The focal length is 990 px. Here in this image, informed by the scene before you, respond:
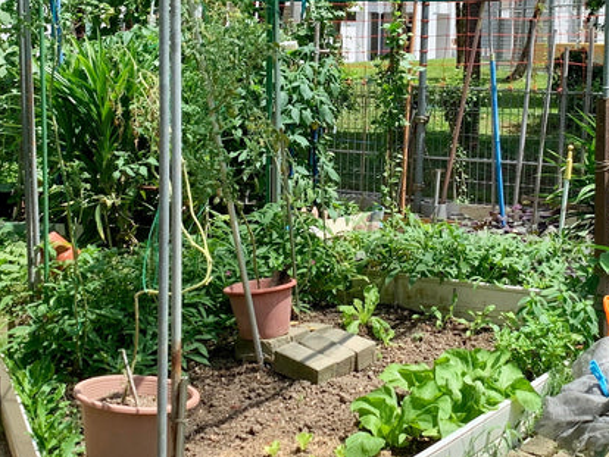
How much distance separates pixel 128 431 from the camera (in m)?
3.68

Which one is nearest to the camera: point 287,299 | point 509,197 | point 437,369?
point 437,369

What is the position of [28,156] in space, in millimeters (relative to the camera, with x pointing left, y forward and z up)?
(1637, 5882, 434)

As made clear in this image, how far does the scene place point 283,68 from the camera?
21.0ft

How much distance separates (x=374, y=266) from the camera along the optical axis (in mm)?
6029

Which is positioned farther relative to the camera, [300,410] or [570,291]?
[570,291]

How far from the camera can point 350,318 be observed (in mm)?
5507

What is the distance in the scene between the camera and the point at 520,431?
419 centimetres

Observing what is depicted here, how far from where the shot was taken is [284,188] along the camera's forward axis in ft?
19.4

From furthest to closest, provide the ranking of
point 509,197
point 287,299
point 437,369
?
point 509,197, point 287,299, point 437,369

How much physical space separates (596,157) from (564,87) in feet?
6.74

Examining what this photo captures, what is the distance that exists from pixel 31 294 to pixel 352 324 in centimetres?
188

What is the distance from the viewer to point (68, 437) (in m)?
4.14

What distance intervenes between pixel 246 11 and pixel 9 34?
3780mm

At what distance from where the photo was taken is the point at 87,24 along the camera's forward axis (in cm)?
768

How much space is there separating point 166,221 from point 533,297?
9.20 feet

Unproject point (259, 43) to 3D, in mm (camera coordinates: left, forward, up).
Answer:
(225, 4889, 931)

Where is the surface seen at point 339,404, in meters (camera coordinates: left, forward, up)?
(-0.16, 4.58, -0.79)

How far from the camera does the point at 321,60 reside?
7.06m

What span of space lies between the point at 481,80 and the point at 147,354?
730 cm

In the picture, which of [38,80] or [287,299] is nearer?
[287,299]

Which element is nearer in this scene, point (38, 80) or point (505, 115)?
point (38, 80)

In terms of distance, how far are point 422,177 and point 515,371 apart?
4.05 metres
